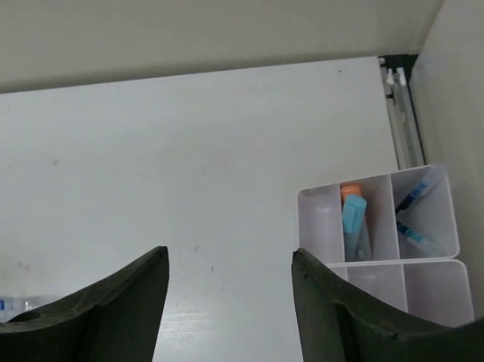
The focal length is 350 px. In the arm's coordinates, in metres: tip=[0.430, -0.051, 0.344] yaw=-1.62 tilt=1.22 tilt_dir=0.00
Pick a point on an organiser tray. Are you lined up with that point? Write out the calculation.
Organiser tray: pixel (434, 296)
Going straight down, the gripper lands at: (268, 307)
Offset right in the picture ~ 0.166 m
Offset up in the picture ~ 0.002 m
Picture right, in the arm's axes = (cos(yaw), sin(yaw)) = (cos(-1.62), sin(-1.62)) = (-0.049, -0.999)
Picture up, in the arm's axes = (-sin(yaw), cos(yaw)) = (0.999, -0.049)
Move = offset right * picture right + offset up * picture up = 0.166 * (-0.049, -0.999) + 0.002 * (0.999, -0.049) = (-0.006, -0.166) m
New position = tip + move = (0.430, -0.051) + (-0.006, -0.166) = (0.424, -0.217) m
Distance to move = sqrt((-0.006)**2 + (-0.166)**2) = 0.166 m
Lined up (within 0.02 m)? 0.166 >= 0.02, so no
